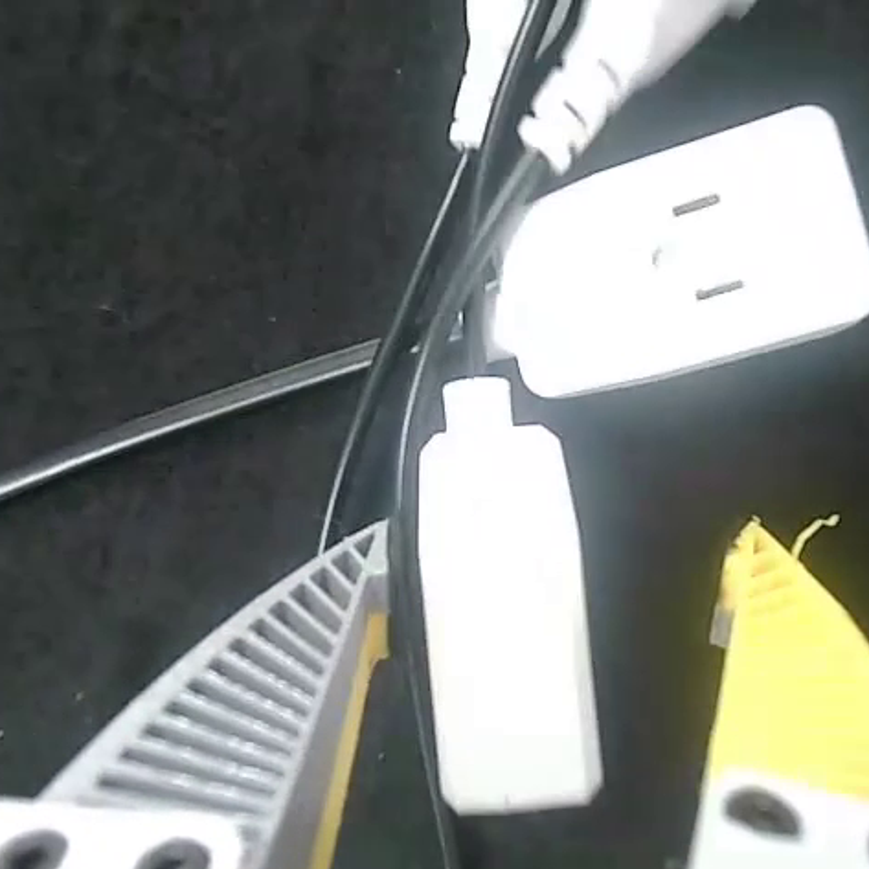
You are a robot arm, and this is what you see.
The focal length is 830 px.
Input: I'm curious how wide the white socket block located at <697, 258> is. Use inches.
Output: Around 1.2 in
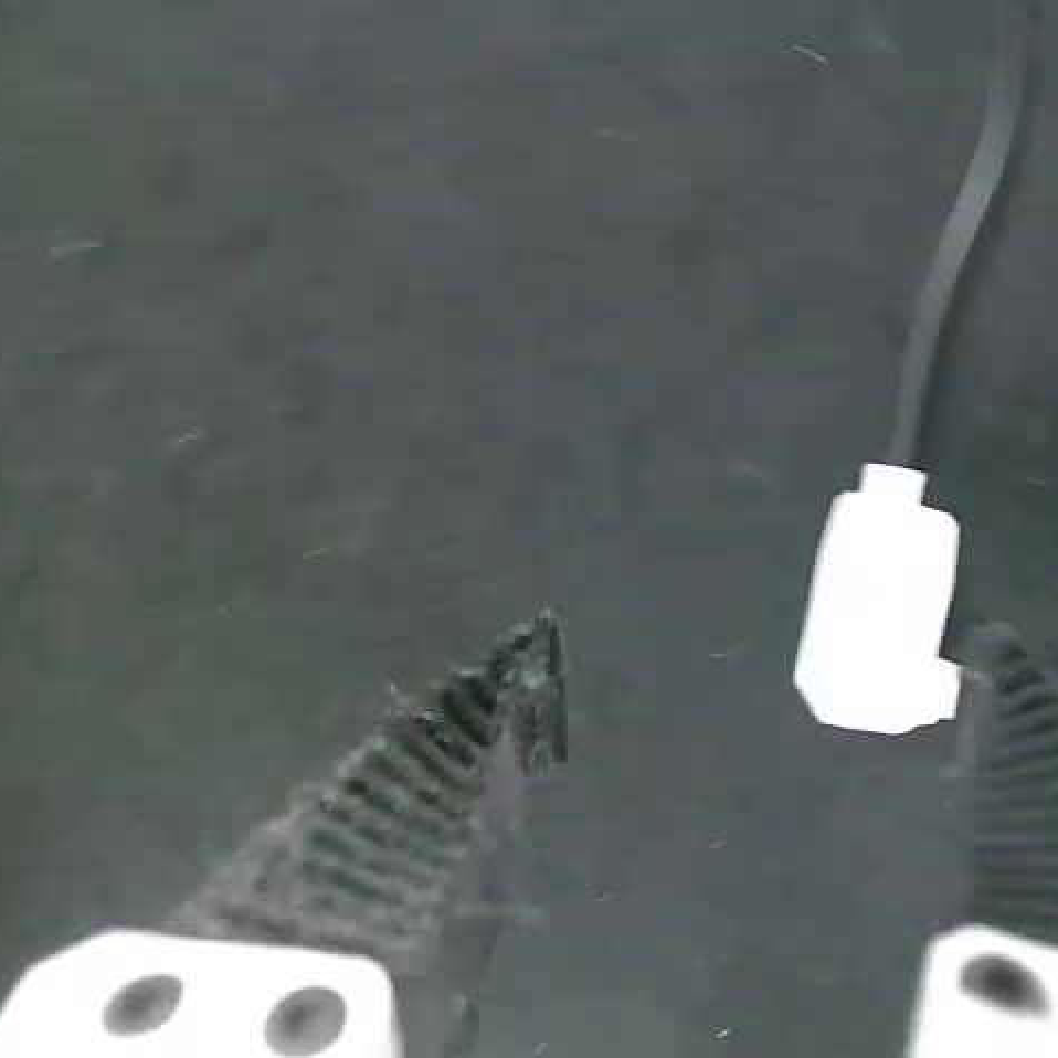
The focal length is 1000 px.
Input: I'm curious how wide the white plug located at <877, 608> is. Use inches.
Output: Around 1.2 in
